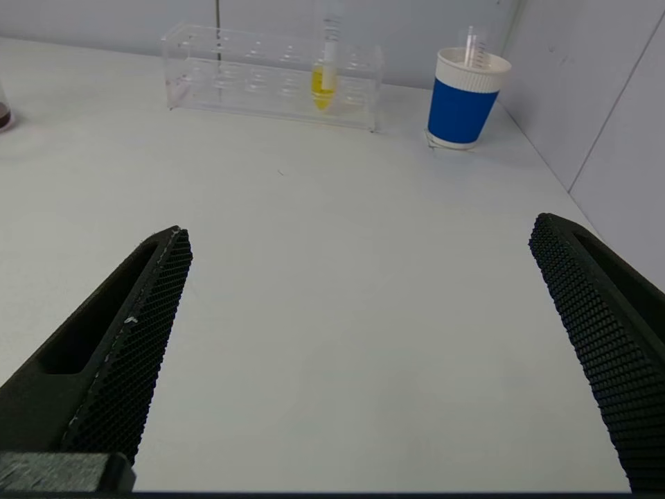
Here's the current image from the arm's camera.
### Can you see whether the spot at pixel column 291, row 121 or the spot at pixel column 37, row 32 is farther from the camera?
The spot at pixel column 37, row 32

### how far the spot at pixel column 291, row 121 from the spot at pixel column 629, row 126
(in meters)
About 0.328 metres

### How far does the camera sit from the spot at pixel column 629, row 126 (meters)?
About 0.386 metres

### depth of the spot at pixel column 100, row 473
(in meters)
About 0.059 metres

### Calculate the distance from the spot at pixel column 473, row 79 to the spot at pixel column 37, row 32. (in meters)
About 0.600 metres

